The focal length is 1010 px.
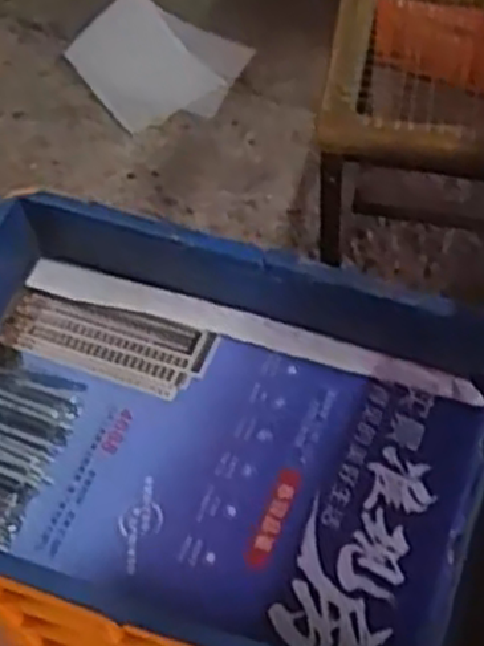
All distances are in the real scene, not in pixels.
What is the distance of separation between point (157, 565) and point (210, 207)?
0.58 m

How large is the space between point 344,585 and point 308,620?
0.03m

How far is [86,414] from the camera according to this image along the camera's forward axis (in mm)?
755

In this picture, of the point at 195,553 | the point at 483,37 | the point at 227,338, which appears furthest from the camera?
the point at 483,37

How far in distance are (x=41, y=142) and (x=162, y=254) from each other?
1.672 ft

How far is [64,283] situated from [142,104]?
0.52 m

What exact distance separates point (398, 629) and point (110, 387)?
0.901 ft

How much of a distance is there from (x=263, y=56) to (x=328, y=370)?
552 mm

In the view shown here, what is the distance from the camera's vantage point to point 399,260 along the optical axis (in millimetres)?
1144

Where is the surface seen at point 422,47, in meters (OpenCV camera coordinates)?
(0.217, -0.331, 1.205)

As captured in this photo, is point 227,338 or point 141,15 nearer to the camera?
point 227,338

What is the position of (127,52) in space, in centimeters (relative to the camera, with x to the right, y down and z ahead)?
(-13.8, -32.9, 123.4)

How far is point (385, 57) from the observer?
1.19 metres

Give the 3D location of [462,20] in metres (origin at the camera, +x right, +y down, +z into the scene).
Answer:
(0.253, -0.347, 1.152)

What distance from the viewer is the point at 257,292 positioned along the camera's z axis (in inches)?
30.48

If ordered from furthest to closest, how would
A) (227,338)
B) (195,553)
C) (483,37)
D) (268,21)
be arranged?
(268,21)
(483,37)
(227,338)
(195,553)

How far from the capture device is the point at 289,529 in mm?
704

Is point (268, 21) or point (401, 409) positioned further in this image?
point (268, 21)

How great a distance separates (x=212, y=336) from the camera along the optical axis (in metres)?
0.79

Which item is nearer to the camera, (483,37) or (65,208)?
(65,208)

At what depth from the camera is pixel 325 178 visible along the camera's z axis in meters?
0.88

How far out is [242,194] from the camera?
118.7 cm

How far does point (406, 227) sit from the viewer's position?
1.12 m
